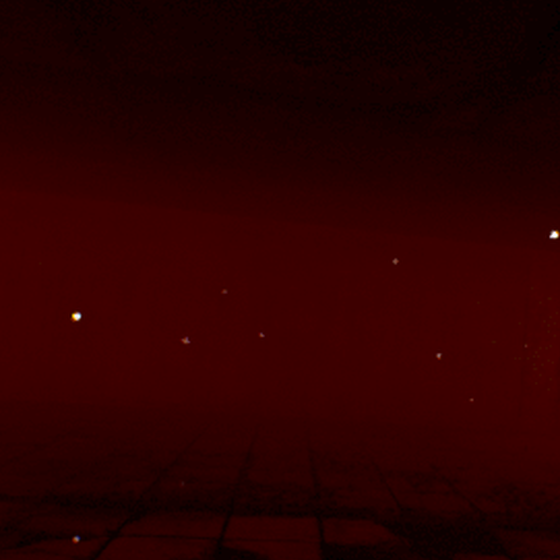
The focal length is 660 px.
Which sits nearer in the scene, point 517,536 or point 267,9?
point 267,9

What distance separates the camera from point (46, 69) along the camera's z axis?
474 centimetres

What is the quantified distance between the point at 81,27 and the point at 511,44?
2390mm

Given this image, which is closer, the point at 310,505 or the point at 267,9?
the point at 267,9

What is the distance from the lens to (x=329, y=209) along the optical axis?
8195 mm

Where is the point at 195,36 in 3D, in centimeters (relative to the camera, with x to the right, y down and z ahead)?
(-44, -139, 385)

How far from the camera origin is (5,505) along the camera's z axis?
14.5 ft

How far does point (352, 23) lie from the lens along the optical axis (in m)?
3.36

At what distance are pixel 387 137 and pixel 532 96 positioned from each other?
1445 mm

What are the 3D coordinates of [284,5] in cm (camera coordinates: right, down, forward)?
(4, -139, 332)

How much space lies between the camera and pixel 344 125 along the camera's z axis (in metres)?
4.84

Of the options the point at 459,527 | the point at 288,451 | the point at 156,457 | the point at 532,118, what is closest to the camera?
the point at 532,118

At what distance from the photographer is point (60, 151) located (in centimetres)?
694

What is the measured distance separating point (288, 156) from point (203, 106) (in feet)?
3.97

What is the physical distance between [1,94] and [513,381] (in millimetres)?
7203

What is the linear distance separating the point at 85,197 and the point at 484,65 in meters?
6.91

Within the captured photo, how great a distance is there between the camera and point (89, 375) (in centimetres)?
937

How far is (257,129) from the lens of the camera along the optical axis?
526cm

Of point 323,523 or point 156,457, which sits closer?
point 323,523

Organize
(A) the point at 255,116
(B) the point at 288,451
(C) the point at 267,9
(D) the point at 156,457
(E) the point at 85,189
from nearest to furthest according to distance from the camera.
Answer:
(C) the point at 267,9 → (A) the point at 255,116 → (D) the point at 156,457 → (B) the point at 288,451 → (E) the point at 85,189

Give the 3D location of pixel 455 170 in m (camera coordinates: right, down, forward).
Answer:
(1.56, -0.98, 5.62)

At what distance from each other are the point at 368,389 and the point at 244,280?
2290 millimetres

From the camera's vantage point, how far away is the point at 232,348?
934cm
